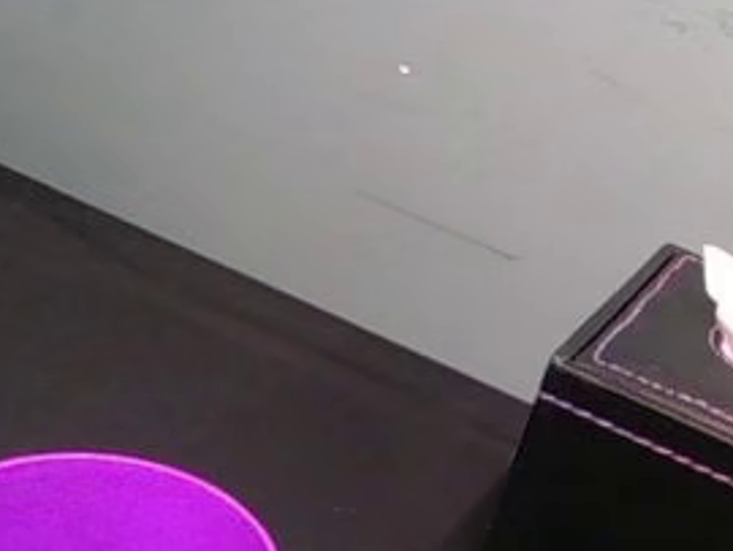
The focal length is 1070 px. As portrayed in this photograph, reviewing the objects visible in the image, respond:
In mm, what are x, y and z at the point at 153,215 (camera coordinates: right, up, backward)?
(-154, 41, -838)

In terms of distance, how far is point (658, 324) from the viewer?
299mm

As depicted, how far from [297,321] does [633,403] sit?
220mm

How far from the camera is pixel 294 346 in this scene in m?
0.438

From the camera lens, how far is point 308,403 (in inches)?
15.82

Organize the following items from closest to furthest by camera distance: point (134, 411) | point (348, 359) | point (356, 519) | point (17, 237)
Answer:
point (356, 519) → point (134, 411) → point (348, 359) → point (17, 237)

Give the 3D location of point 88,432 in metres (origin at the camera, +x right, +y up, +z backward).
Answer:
(-0.088, -0.051, -0.356)

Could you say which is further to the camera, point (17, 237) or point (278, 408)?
point (17, 237)

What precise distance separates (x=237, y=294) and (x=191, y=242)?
0.372m

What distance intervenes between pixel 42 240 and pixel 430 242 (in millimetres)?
317

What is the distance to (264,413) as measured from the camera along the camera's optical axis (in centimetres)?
38.9

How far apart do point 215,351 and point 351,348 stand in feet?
0.186

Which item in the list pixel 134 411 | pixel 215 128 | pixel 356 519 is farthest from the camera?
pixel 215 128

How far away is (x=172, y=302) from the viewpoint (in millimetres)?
445

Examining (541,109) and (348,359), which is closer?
(348,359)

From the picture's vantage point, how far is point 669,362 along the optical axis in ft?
0.910

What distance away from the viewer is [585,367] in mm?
264

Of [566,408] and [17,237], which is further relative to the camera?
[17,237]

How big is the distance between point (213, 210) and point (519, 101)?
25.1 cm

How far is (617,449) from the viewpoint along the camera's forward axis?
0.261 meters

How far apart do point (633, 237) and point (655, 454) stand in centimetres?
42.3

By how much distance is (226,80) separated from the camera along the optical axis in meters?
0.774

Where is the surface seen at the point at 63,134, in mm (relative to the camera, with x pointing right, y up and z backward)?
(-220, 101, -856)
